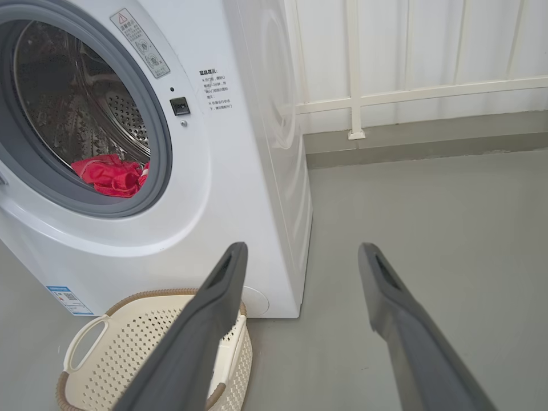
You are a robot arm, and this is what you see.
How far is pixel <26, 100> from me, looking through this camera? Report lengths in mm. 527 millimeters
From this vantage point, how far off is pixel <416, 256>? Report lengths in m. 0.678 meters
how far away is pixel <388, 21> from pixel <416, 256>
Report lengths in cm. 85.3 centimeters
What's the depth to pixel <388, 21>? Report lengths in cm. 96.9 centimeters
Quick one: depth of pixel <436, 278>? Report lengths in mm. 609 millimeters
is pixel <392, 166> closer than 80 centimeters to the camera no
